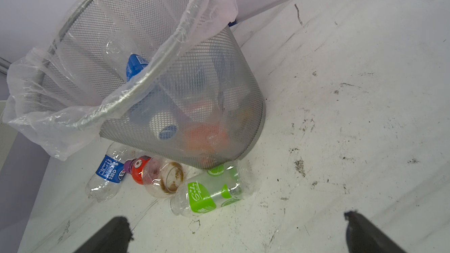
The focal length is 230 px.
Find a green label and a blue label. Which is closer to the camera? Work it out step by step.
Green label: pixel (200, 200), depth ≈ 36.8 cm
Blue label: pixel (110, 171), depth ≈ 50.0 cm
Compare the depths: 36.8 < 50.0
Answer: green label
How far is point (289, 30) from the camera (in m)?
0.53
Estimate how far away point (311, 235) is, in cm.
33.0
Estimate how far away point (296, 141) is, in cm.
40.3
